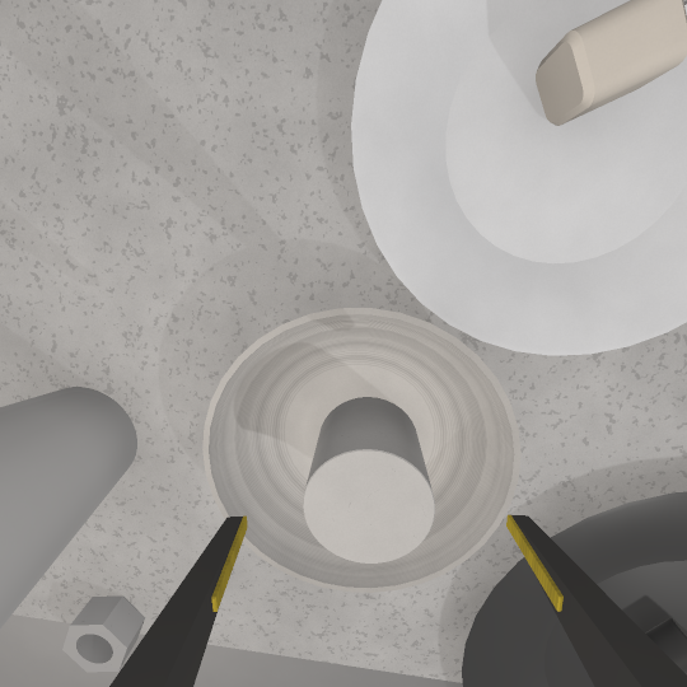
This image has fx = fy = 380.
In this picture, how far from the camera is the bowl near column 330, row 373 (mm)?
Roughly 202 millimetres from the viewpoint.
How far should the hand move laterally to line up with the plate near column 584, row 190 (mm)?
Close to 98 millimetres right.
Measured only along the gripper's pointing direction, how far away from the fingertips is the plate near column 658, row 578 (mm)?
Around 72 millimetres to go.
